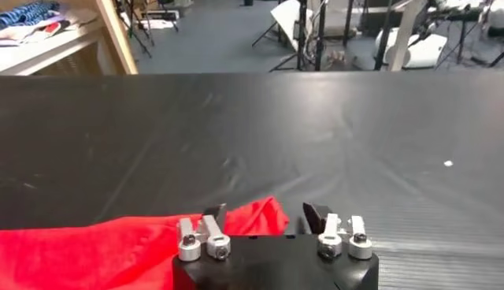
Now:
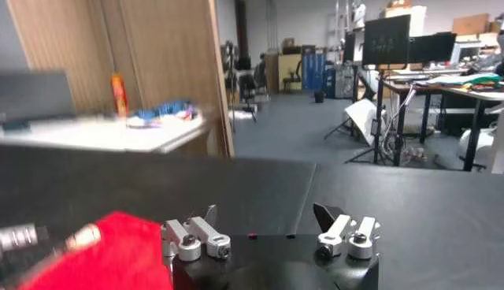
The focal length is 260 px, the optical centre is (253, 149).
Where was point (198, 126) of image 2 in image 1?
[74, 38]
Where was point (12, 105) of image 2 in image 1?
out of view
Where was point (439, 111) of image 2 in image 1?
[363, 11]
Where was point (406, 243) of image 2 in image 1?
[254, 155]
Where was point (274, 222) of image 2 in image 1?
[120, 150]
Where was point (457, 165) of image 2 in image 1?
[371, 66]
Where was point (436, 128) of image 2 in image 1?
[358, 29]
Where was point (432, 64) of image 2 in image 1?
out of view
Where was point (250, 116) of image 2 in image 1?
[171, 24]
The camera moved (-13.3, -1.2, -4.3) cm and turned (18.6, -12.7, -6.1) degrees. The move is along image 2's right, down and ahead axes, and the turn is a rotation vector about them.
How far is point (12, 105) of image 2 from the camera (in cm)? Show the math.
In image 1: out of view, so can't triangulate
Estimated depth ≈ 129.2 cm
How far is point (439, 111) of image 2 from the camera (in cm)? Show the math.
In image 1: (363, 11)
Lens distortion: small
Corrected for the turn = (363, 11) rotated by (-18.6, 12.7, 6.1) degrees = (433, 111)
Disparity in x = 433 - 439 = -6 px, too small to triangulate
Estimated depth ≈ 327.0 cm
